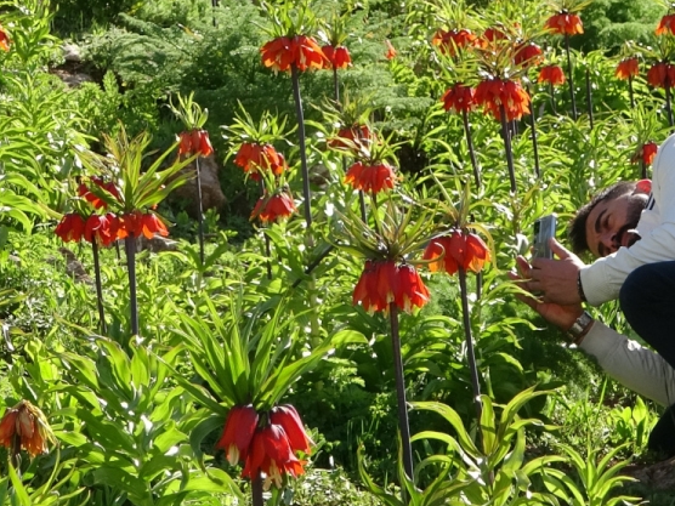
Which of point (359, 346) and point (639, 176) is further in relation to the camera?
point (639, 176)

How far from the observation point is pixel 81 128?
13.4 meters

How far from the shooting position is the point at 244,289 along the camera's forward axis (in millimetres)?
9158

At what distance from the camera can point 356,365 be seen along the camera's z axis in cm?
892

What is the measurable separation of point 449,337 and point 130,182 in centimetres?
239

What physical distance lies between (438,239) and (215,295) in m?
2.94

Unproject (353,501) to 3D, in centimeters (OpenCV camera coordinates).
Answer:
(5, 77, 779)

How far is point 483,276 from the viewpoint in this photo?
8.45 metres

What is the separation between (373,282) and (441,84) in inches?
317

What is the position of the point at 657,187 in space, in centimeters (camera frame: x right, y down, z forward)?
(106, -22, 836)

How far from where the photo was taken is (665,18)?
40.9 feet

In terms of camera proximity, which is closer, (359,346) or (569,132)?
(359,346)

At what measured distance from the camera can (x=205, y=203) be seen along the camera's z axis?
522 inches

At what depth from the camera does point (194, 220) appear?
13196 mm

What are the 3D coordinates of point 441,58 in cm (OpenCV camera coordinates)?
(40, -76, 981)

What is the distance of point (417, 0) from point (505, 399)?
864 centimetres

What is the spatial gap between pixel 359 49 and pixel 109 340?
7493 millimetres

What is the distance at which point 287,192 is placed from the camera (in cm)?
975

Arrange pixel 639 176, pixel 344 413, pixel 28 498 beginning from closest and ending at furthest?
1. pixel 28 498
2. pixel 344 413
3. pixel 639 176

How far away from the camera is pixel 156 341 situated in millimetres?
7402

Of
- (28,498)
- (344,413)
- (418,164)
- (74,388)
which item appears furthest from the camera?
(418,164)

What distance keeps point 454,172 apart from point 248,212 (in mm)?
3246

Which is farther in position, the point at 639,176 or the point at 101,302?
the point at 639,176
